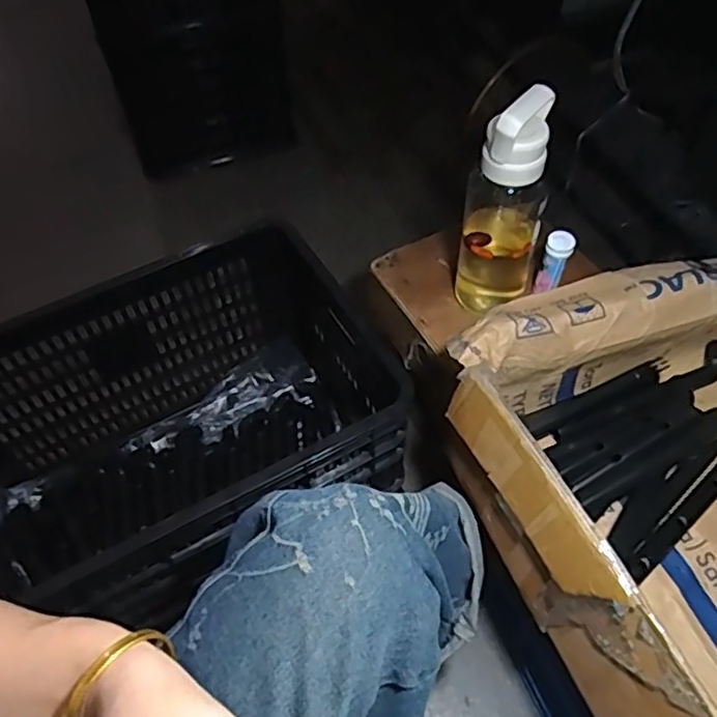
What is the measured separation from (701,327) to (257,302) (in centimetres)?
58.0

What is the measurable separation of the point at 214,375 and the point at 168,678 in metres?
0.787

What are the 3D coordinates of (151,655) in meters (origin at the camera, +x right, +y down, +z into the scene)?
(-0.104, 0.149, 0.327)

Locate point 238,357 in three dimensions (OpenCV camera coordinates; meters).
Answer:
(-0.199, -0.001, 1.082)

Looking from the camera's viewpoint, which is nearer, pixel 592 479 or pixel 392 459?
pixel 592 479

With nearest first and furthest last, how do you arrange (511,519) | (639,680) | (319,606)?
(319,606), (639,680), (511,519)

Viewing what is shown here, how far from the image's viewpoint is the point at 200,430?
1.016 m

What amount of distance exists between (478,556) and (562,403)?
219 millimetres

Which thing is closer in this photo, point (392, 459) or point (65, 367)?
point (392, 459)

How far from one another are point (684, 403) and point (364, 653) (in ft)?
1.610

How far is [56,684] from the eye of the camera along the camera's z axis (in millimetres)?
328

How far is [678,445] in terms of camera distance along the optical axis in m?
0.677

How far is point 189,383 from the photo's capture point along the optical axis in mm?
1065

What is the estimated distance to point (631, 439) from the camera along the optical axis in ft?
2.306

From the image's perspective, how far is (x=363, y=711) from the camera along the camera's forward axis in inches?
18.04

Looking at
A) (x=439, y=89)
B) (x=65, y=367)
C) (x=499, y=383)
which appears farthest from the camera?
(x=439, y=89)

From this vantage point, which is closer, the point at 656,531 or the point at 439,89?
the point at 656,531

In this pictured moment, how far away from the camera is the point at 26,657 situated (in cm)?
32.6

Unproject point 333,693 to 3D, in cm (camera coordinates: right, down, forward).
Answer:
(-1.7, 21.9, 42.5)

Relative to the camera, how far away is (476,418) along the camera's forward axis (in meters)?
0.641

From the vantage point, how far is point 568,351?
0.693 m

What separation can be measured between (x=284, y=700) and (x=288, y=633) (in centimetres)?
4.3

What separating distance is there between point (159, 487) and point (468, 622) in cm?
49.0
